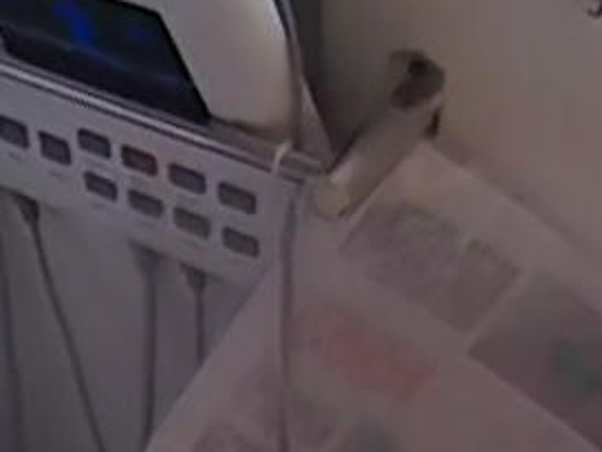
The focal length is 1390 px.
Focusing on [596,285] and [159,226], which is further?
[159,226]

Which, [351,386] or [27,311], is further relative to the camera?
[27,311]

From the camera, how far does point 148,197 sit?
732mm

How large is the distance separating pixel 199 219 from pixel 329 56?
119 millimetres

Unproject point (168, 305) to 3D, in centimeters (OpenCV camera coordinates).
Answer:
(-7.7, 4.6, 80.3)

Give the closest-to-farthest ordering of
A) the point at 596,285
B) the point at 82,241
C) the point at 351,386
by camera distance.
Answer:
1. the point at 596,285
2. the point at 351,386
3. the point at 82,241

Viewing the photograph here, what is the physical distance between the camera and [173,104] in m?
0.653

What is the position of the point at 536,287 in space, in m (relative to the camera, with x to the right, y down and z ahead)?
(0.109, 0.029, 0.664)

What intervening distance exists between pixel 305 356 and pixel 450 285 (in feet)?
0.314

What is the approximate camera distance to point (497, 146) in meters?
0.637

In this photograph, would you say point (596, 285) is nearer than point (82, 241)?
Yes

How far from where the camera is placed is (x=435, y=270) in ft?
2.220

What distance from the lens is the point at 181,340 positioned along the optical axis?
2.637 feet

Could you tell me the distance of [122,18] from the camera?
0.616 metres

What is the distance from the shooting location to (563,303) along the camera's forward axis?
66.3 centimetres

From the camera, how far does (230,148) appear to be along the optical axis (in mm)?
651

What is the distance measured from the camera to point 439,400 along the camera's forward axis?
0.724 metres

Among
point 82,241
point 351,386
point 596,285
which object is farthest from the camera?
point 82,241

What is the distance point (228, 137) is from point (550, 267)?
0.160 meters

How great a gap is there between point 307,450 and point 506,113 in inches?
9.31

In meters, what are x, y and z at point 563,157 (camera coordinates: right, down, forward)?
(0.115, -0.030, 0.630)

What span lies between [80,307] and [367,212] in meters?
0.260

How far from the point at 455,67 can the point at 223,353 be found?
0.223 metres
